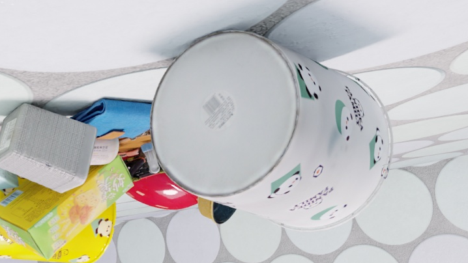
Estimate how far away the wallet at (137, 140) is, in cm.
107.2
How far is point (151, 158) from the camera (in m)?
1.054
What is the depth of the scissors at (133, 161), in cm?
112.7
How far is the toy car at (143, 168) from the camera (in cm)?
115.5
